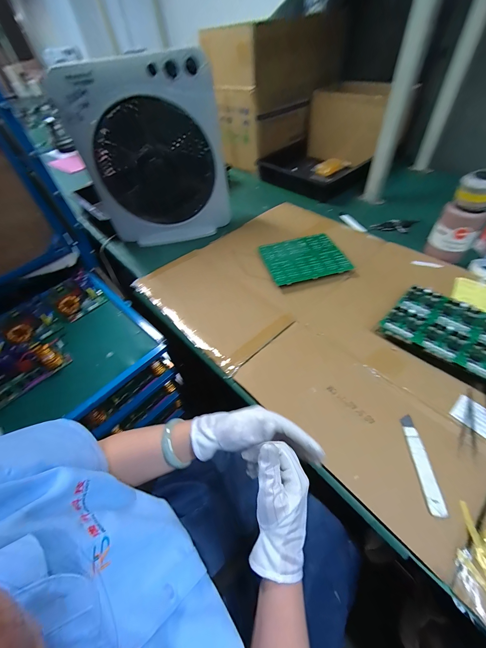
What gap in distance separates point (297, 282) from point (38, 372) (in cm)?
70.4

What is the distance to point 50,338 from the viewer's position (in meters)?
0.76

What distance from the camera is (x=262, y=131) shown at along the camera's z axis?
1054mm

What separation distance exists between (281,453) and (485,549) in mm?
278

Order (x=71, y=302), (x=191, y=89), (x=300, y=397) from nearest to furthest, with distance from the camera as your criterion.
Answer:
1. (x=300, y=397)
2. (x=191, y=89)
3. (x=71, y=302)

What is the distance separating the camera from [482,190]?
558 mm

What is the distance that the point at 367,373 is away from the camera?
1.613 ft

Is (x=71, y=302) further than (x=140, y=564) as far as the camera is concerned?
Yes

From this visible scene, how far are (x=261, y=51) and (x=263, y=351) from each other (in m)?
0.98

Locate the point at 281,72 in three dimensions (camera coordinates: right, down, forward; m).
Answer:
(0.133, -0.863, 0.894)

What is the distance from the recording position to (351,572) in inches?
15.87

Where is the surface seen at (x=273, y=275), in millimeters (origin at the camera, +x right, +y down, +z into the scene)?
(76, -122, 655)

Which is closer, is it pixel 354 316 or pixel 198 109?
pixel 354 316

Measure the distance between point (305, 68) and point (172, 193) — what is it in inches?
26.70

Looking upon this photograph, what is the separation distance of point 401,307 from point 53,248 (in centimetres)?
98.7

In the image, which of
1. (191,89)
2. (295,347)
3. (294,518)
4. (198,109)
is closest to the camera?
(294,518)

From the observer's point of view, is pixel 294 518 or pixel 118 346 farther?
pixel 118 346

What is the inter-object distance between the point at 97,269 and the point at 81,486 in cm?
84.1

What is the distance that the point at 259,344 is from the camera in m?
0.55

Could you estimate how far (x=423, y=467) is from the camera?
38.1 cm

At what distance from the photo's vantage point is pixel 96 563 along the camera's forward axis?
224 mm

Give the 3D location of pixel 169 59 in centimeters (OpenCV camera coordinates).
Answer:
(-15.8, -56.5, 55.6)

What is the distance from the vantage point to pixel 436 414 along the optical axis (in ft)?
1.42
